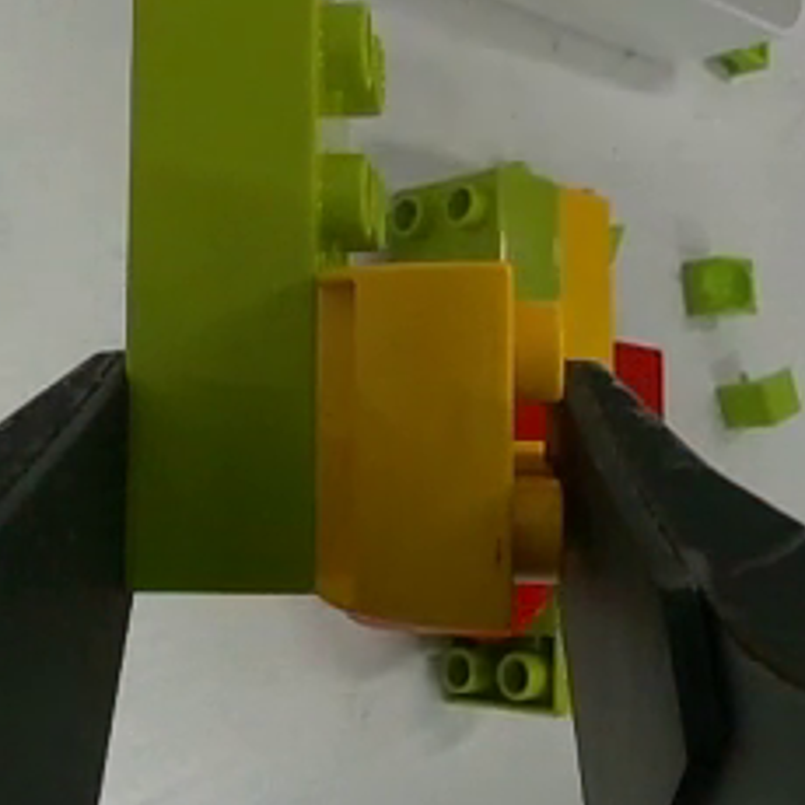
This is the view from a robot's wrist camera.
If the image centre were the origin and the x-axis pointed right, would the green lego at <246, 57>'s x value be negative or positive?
negative
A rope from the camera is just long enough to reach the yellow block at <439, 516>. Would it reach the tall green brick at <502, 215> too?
no
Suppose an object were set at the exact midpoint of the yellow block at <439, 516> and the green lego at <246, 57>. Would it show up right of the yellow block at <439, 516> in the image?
no
